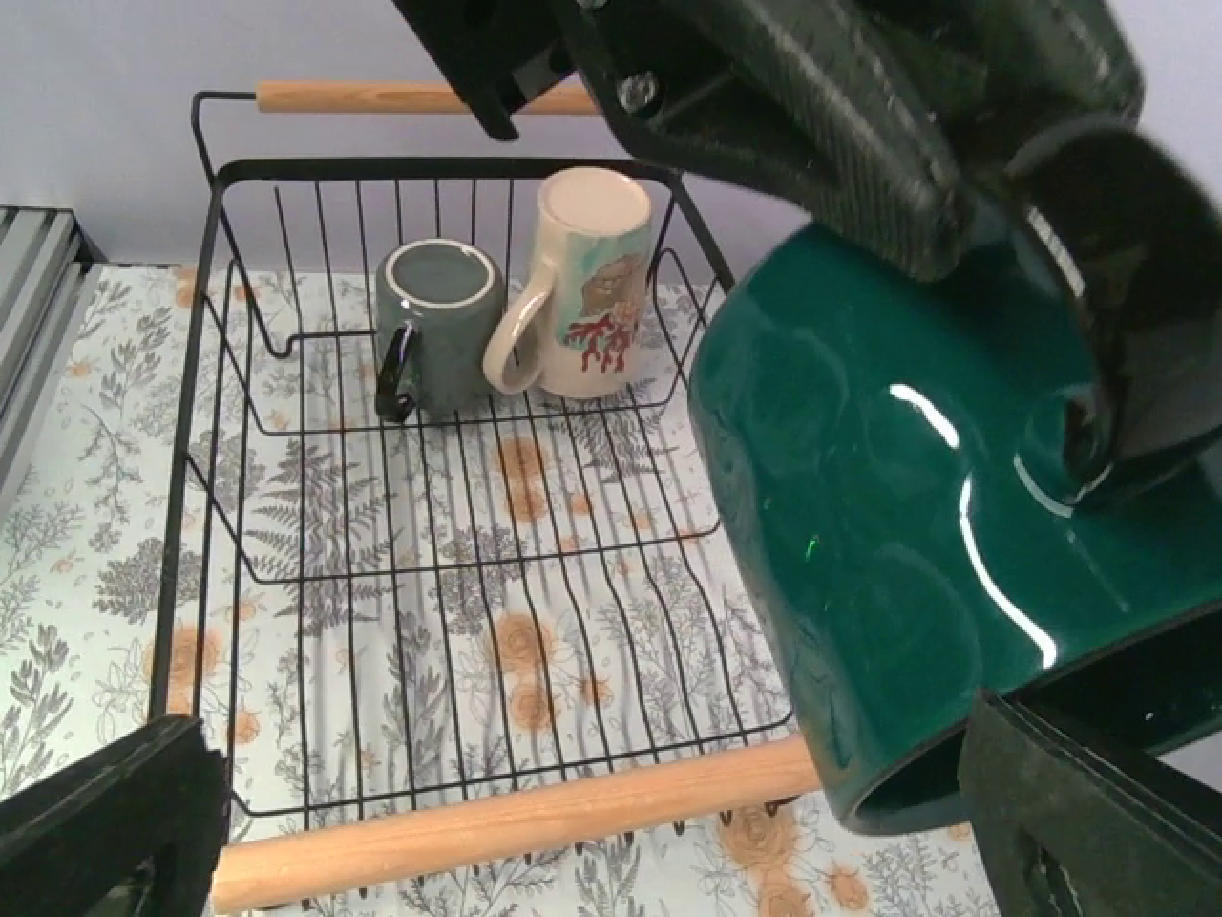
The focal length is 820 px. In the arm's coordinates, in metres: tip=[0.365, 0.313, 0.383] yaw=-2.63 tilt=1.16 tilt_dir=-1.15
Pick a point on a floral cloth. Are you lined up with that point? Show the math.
Floral cloth: at (474, 631)
Where the gripper would land, going straight down: below the image
Error right in the image: about -0.015 m
Error up in the image: about 0.217 m
Image right, in the arm's axes = (cos(yaw), sin(yaw)) = (cos(-2.63), sin(-2.63)) = (-0.872, -0.490)
Image up, in the arm's axes = (-sin(yaw), cos(yaw)) = (0.490, -0.872)
Move = error right * image right + error up * image up = -0.015 * (-0.872, -0.490) + 0.217 * (0.490, -0.872) = (0.119, -0.182) m
Target = tip + move = (0.365, 0.313) + (0.119, -0.182) = (0.484, 0.131) m
Length of the move = sqrt(0.119^2 + (-0.182)^2) = 0.217 m
Lined up (within 0.02 m)? 0.217 >= 0.02, so no
